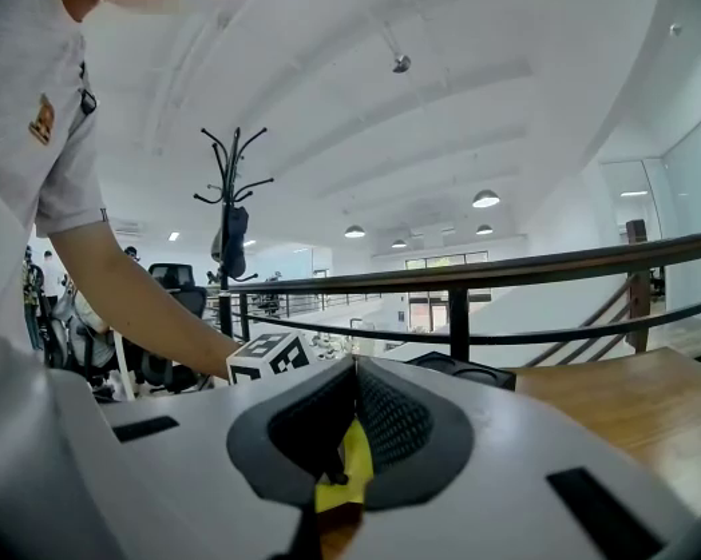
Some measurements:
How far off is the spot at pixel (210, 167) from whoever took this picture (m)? I'd say 3.770 meters.
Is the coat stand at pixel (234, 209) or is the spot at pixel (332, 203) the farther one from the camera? the spot at pixel (332, 203)
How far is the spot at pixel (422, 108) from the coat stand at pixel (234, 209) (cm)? 383.1 centimeters
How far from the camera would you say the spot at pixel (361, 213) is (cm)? Around 704.0 centimeters.
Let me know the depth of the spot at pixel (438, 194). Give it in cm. It's 581.0 centimeters away.
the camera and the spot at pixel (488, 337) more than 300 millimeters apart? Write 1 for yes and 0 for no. 1
